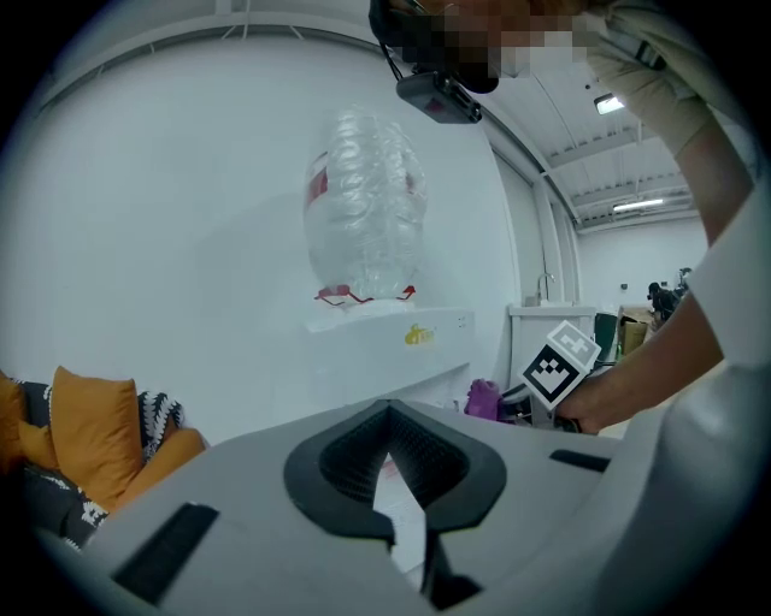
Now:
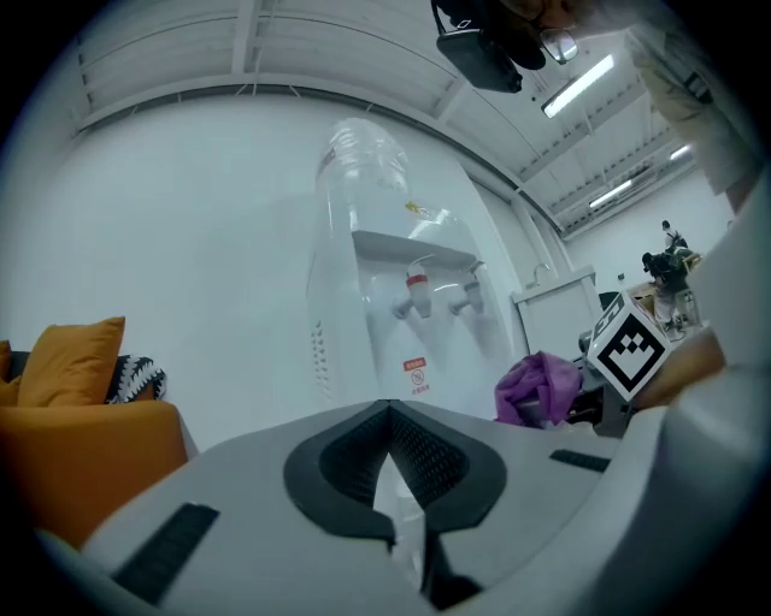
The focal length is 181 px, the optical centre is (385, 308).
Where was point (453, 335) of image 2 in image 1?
hidden
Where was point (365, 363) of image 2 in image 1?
hidden
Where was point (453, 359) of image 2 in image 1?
hidden
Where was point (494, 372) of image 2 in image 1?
hidden
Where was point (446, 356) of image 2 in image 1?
hidden
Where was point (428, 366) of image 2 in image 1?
hidden
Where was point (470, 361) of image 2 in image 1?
hidden
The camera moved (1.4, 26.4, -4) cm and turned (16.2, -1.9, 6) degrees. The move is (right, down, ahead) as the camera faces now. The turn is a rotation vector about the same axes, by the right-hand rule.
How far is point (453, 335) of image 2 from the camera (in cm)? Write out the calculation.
Same point in image 1: hidden, so can't triangulate
Depth by eye ~ 26.8 cm
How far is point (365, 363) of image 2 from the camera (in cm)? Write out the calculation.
Same point in image 1: hidden, so can't triangulate
Depth by eye ~ 16.2 cm
